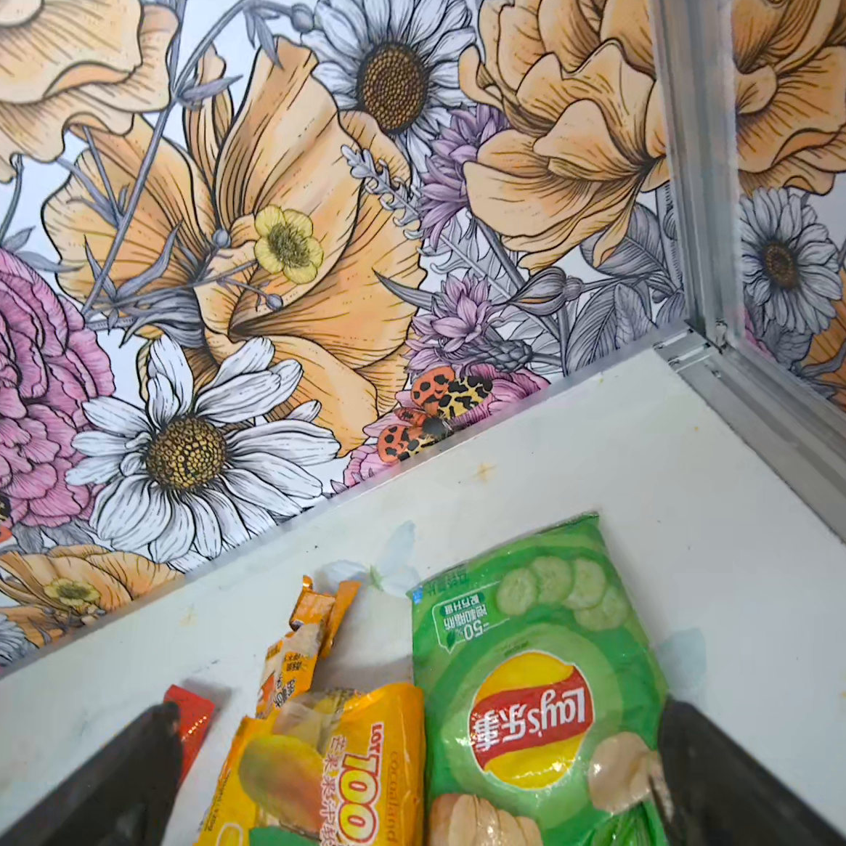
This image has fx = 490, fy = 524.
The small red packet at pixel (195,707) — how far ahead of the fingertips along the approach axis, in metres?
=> 0.245
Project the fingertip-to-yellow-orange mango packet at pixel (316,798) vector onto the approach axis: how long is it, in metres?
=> 0.118
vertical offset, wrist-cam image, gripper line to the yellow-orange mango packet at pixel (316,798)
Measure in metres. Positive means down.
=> +0.224
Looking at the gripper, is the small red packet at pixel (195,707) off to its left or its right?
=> left
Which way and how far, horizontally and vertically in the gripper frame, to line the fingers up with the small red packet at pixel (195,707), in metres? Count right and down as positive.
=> -0.200, +0.310
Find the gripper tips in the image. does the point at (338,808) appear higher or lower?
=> lower
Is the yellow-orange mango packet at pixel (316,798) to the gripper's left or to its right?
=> left
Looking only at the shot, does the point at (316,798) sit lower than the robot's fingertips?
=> yes
